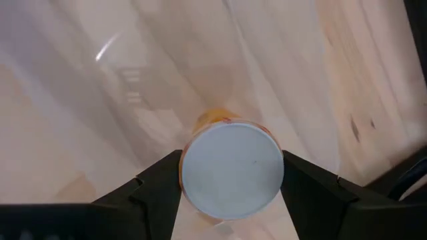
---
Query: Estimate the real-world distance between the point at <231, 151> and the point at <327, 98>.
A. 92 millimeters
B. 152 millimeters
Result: B
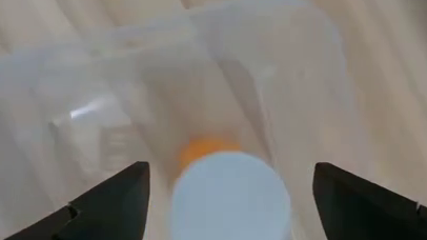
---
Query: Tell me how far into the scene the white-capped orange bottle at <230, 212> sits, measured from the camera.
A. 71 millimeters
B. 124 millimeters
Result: B
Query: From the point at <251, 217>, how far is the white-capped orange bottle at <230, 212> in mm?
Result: 8 millimeters
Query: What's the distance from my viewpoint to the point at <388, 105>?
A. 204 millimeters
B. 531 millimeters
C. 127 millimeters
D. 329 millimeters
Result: A
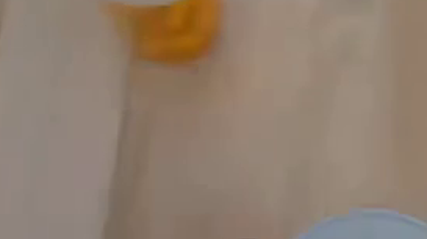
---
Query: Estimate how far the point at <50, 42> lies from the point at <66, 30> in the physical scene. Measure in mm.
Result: 7 millimeters
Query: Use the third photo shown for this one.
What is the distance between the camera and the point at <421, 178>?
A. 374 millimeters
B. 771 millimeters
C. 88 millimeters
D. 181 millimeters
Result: D
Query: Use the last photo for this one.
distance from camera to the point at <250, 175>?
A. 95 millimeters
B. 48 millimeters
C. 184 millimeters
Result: C
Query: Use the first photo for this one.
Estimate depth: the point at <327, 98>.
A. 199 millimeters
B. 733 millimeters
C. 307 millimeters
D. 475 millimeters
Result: A
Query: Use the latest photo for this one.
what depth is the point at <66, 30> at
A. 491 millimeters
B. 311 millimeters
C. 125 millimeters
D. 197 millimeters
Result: D
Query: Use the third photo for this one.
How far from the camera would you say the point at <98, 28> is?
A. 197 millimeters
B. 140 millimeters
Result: A
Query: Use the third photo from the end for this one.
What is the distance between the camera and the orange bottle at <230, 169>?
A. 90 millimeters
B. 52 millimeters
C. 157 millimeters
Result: A
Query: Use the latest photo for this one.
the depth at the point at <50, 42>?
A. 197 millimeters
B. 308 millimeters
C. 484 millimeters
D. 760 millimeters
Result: A
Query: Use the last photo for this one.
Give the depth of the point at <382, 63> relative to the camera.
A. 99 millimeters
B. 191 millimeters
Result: B
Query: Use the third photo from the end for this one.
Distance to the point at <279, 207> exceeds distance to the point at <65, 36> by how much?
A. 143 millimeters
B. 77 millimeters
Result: B
